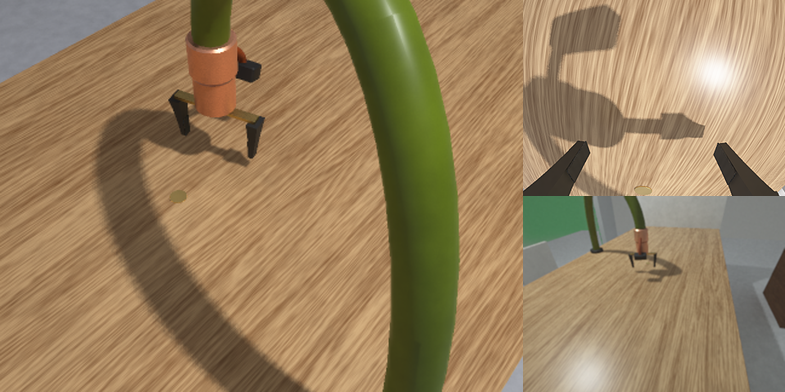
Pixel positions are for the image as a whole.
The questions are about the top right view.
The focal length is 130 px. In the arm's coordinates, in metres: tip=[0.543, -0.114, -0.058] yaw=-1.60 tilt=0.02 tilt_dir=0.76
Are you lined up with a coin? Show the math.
Coin: at (643, 190)
Spot straight below the gripper: (652, 134)
Error right in the image ≈ -0.010 m
Error up in the image ≈ -0.099 m
Image right, in the arm's axes = (cos(yaw), sin(yaw)) = (cos(-1.60), sin(-1.60)) = (-0.029, -1.000)
Image up, in the arm's axes = (-sin(yaw), cos(yaw)) = (1.000, -0.029)
Move = error right × image right + error up × image up = -0.010 × (-0.029, -1.000) + (-0.099) × (1.000, -0.029) = (-0.099, 0.013) m
Target = tip + move = (0.543, -0.114) + (-0.099, 0.013) = (0.444, -0.101) m
Length of the move = √((-0.099)² + 0.013²) = 0.100 m
Lined up (within 0.02 m)? 0.100 ≥ 0.02, so no
